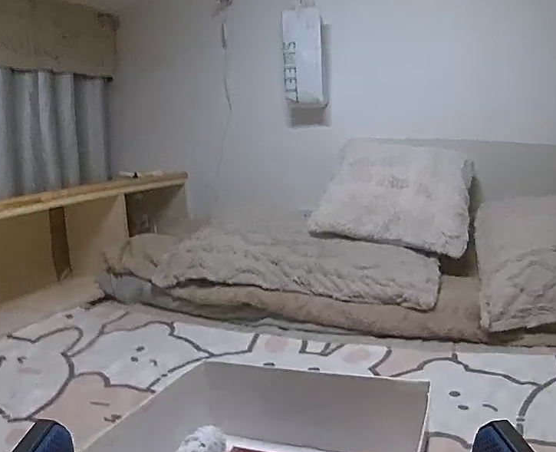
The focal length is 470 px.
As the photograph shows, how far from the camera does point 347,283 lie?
1.025 m

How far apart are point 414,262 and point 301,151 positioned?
21.95 inches

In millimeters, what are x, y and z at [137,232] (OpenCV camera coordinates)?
(-515, 16, 1695)

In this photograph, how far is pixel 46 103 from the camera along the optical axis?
1.361m

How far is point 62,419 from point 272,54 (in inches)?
47.29

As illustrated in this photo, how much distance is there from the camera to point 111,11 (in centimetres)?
157.8

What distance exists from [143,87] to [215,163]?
408 mm

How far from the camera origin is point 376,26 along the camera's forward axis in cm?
130.9

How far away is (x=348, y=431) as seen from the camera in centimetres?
55.1

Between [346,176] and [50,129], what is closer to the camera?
[346,176]

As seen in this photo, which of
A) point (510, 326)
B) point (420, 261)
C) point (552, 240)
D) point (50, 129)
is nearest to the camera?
point (510, 326)

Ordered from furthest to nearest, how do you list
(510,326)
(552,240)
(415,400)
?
(552,240) > (510,326) > (415,400)

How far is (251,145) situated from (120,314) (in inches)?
27.69

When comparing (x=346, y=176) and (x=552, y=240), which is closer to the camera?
(x=552, y=240)

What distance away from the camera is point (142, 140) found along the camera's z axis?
1.662 metres

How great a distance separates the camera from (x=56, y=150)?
1.416 meters

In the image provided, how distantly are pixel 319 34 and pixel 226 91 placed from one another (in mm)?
382

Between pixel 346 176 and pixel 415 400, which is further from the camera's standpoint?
pixel 346 176

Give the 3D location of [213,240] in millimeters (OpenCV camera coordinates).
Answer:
(-158, 35, 1157)

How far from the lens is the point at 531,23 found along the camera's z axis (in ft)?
3.746

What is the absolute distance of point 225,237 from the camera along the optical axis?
116.6 centimetres

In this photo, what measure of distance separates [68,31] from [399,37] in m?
1.065

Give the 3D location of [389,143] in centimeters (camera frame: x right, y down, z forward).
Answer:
(31.5, -23.9, 131.9)
